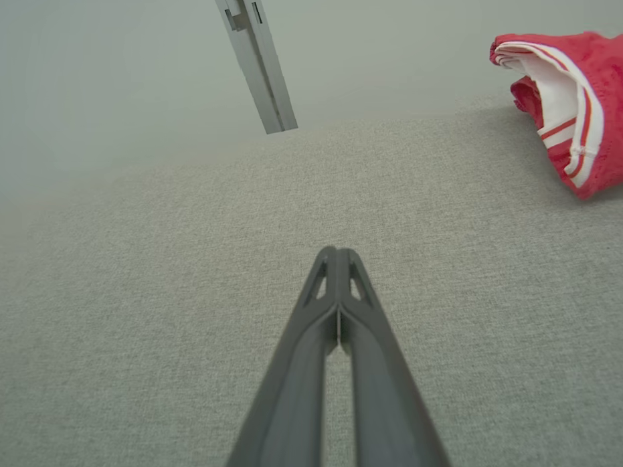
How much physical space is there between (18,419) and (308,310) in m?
0.24

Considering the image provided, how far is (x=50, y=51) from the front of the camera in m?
0.67

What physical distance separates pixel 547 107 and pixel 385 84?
0.50 m

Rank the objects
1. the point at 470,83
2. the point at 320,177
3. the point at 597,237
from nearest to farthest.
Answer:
the point at 597,237
the point at 320,177
the point at 470,83

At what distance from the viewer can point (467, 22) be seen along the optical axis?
1.940ft

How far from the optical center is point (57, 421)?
19.4 cm

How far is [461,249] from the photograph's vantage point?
0.20 metres

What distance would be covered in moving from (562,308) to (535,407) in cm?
5.4

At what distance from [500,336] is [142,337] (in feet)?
0.70

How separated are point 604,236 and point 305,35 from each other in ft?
2.01

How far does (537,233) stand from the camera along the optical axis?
19.6 cm

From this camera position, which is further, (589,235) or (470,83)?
(470,83)

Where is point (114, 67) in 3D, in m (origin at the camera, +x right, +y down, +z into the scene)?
(-0.403, -0.341, 0.680)

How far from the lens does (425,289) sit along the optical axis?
0.19 meters

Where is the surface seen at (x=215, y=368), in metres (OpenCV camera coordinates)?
(-0.054, 0.077, 0.189)

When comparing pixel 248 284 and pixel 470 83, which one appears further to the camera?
pixel 470 83

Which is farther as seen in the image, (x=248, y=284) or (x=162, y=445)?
(x=248, y=284)

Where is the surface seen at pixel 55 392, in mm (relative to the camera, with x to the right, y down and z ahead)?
(-159, 99, 208)

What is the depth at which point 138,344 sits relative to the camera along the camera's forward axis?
21.6 cm

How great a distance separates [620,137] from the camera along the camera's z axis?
182 millimetres

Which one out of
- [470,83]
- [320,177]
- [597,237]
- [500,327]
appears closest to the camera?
[500,327]

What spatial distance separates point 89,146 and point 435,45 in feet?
2.65

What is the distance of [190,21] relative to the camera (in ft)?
2.04
